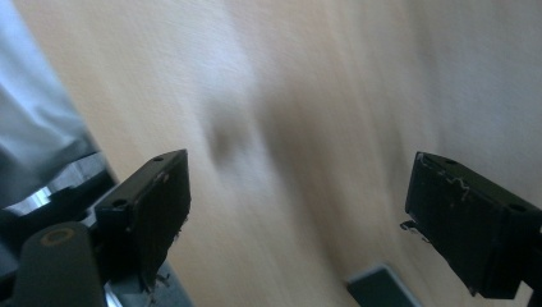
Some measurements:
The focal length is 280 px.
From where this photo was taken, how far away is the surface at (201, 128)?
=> roughly 11.5 cm
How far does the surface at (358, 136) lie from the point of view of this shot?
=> roughly 10.7 cm
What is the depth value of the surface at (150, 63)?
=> roughly 10.9 cm
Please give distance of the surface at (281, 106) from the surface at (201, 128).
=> roughly 3.5 cm
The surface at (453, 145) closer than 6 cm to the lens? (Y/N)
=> N
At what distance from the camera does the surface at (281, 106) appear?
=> roughly 10.7 cm
